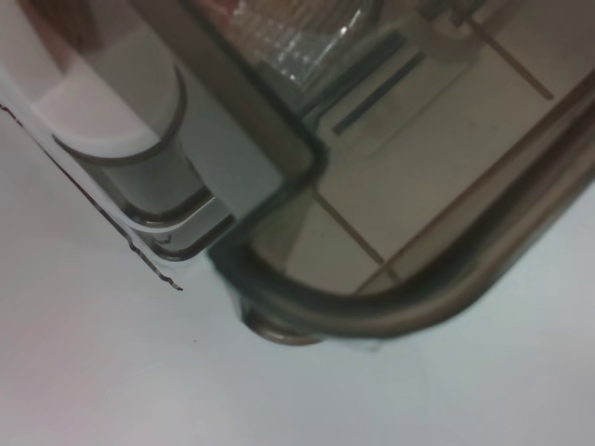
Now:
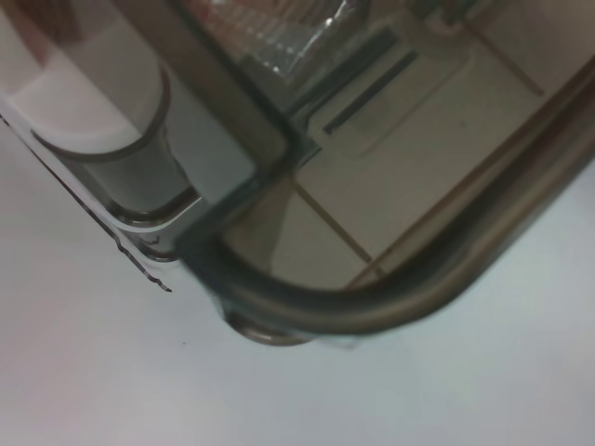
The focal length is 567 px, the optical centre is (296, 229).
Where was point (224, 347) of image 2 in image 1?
[234, 345]
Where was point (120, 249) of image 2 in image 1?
[132, 248]
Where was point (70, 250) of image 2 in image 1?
[83, 249]
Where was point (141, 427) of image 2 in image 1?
[152, 424]
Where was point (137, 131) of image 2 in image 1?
[156, 136]
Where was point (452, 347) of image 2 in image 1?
[459, 347]
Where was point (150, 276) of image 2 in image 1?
[161, 275]
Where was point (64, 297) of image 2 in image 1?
[77, 296]
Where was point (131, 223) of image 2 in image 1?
[145, 223]
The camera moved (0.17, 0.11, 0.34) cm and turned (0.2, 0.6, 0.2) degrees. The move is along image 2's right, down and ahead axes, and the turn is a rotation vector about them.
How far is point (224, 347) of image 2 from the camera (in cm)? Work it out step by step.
Same point in image 1: (234, 345)
Lens distortion: small
Without the rotation = (234, 345) rotated by (-0.2, -0.6, -0.2) degrees = (228, 347)
Shift in x = 228 − 224 = 4 px, too small to triangulate
Depth ≈ 29.8 cm
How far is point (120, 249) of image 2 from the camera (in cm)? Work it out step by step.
Same point in image 1: (132, 248)
Lens distortion: small
Without the rotation = (132, 248) rotated by (-0.2, -0.6, -0.2) degrees = (126, 251)
Shift in x = 126 − 120 = 6 px, too small to triangulate
Depth ≈ 30.1 cm
